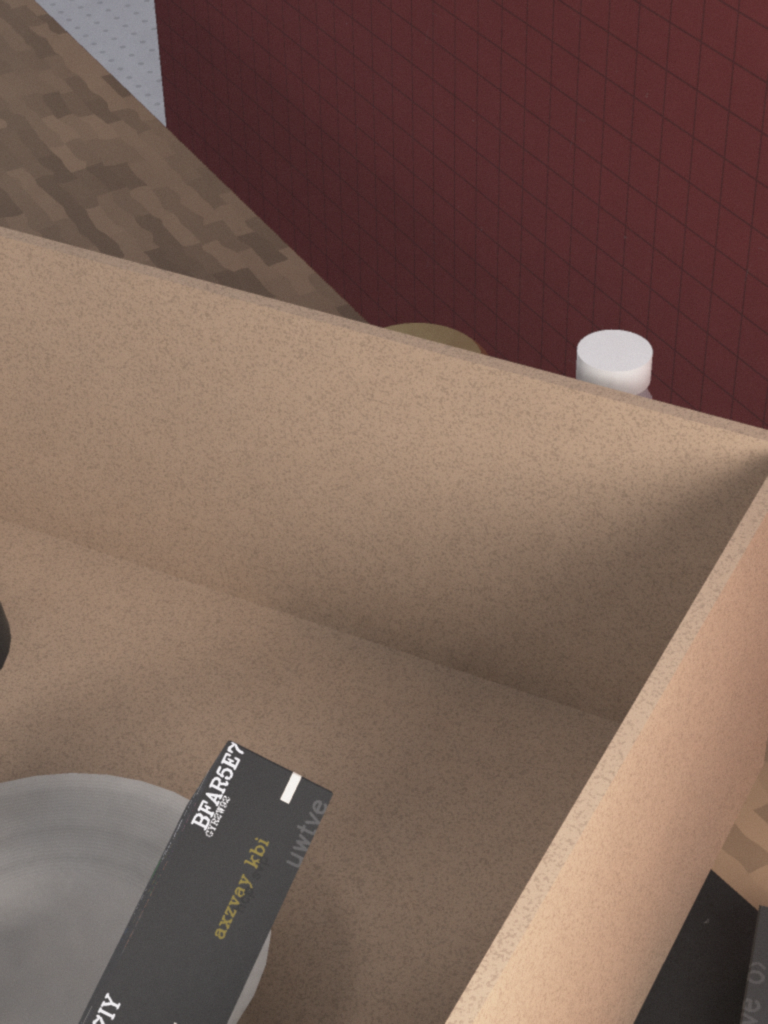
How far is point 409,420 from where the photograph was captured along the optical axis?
82.5cm

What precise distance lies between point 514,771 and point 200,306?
235mm

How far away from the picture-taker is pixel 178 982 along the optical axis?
0.620 m

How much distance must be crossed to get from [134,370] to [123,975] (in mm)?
337

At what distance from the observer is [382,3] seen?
138.0 centimetres

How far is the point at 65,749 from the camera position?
86.3 centimetres

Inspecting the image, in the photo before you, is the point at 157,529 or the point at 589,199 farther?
the point at 589,199

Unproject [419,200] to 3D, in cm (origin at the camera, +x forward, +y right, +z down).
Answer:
(142.8, 2.5, -22.1)

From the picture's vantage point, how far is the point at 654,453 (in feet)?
2.543

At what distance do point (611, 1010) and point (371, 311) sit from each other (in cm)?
92.3

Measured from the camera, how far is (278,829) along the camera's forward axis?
0.646m

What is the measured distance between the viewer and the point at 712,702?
719mm

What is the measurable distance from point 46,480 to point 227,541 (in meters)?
0.099

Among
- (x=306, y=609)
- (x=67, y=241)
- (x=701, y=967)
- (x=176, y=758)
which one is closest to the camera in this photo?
(x=701, y=967)

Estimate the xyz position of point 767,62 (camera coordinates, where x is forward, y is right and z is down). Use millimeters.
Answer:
(1026, 195, -229)

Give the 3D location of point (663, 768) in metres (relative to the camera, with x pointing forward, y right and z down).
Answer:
(0.675, 0.094, 0.086)

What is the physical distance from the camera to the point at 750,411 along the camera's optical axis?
3.748ft

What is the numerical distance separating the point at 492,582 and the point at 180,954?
0.912 feet

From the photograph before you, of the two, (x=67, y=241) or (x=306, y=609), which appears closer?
(x=306, y=609)

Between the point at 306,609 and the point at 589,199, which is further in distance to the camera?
the point at 589,199

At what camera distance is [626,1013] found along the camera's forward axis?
73.2cm

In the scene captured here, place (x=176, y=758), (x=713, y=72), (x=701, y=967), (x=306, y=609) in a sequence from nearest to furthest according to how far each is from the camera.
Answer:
1. (x=701, y=967)
2. (x=176, y=758)
3. (x=306, y=609)
4. (x=713, y=72)

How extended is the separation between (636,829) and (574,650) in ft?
0.653
